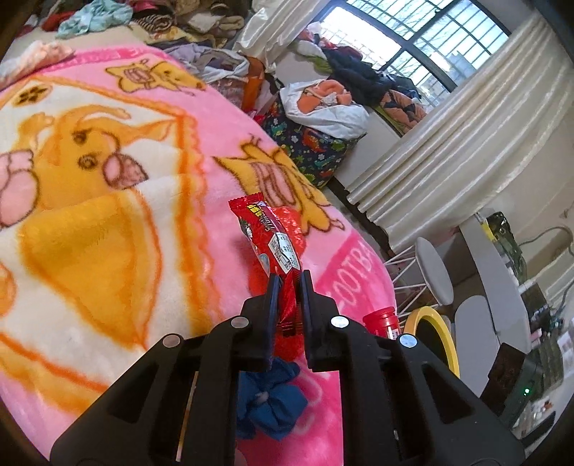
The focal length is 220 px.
Query: I'm trying to tell which is farther from the camera, the glossy red snack wrapper at pixel (x=269, y=237) or the surface at (x=263, y=160).
a) the glossy red snack wrapper at pixel (x=269, y=237)
b) the surface at (x=263, y=160)
Result: b
Query: I'm trying to tell which is farther from the camera, the surface at (x=151, y=113) or the surface at (x=160, y=198).
a) the surface at (x=151, y=113)
b) the surface at (x=160, y=198)
Result: a
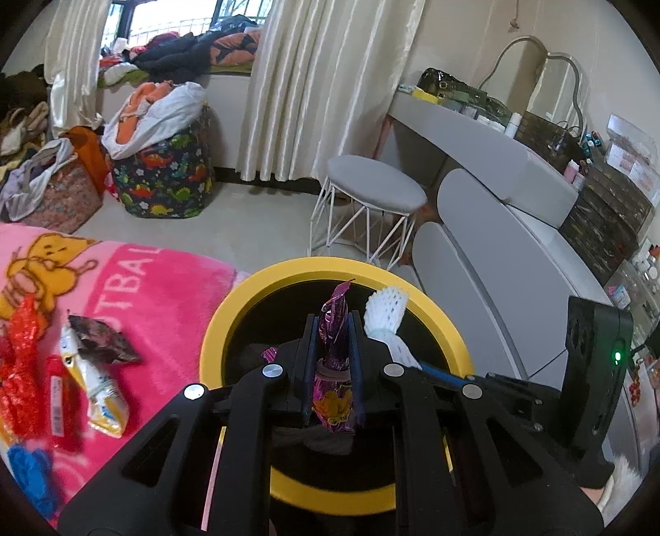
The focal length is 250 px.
Query: I'm trying to tell which is farther from the camera, the grey dressing table at pixel (x=495, y=157) or the dinosaur-print laundry bag at pixel (x=165, y=182).
a) the grey dressing table
b) the dinosaur-print laundry bag
Result: b
Query: I'm trying to tell which is farther from the camera, the yellow-rimmed black trash bin at pixel (x=231, y=313) or the purple snack wrapper at pixel (x=336, y=330).
a) the yellow-rimmed black trash bin
b) the purple snack wrapper
Result: a
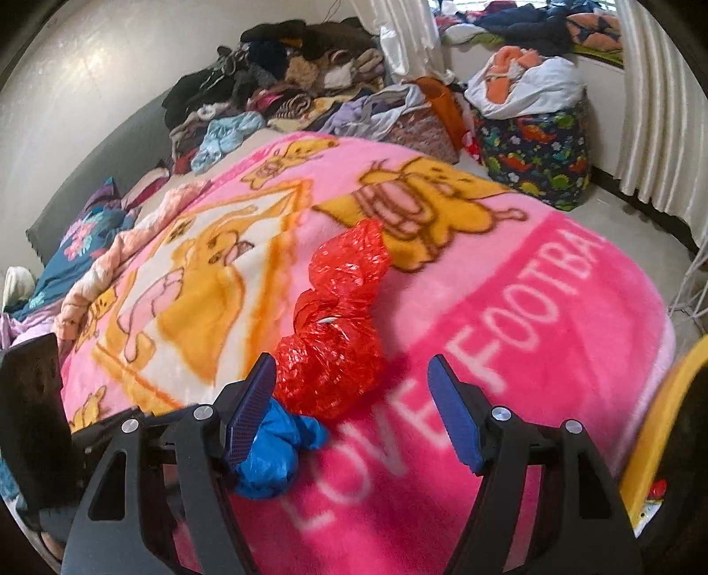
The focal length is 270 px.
Query: I'm trying to tell which is farther from the camera, the dinosaur-print bag at pixel (x=536, y=155) or the blue wrapper at pixel (x=275, y=447).
a) the dinosaur-print bag
b) the blue wrapper
Result: a
Query: I'm trying to tell which is farther from the camera, the surface at (x=524, y=295) or the surface at (x=119, y=293).
a) the surface at (x=524, y=295)
b) the surface at (x=119, y=293)
Result: b
